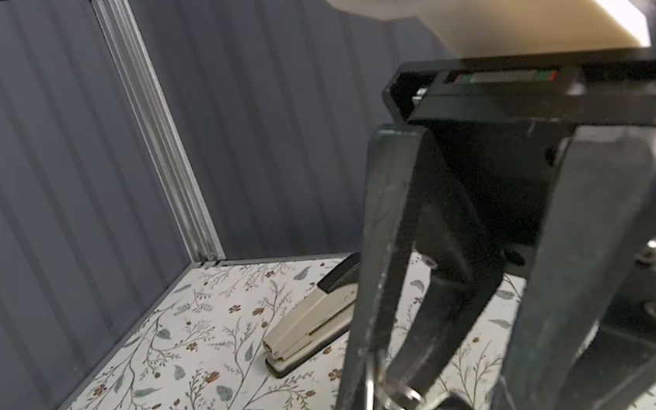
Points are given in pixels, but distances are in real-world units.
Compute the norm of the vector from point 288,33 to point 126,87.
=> 27.3 centimetres
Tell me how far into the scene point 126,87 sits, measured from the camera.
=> 80.6 centimetres
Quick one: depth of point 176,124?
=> 84.5 centimetres
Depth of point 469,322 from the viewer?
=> 16.3 centimetres
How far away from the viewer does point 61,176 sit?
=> 70.0 centimetres
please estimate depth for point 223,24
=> 73.7 centimetres
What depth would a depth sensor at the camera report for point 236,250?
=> 92.5 centimetres
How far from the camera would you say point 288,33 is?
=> 70.9 centimetres
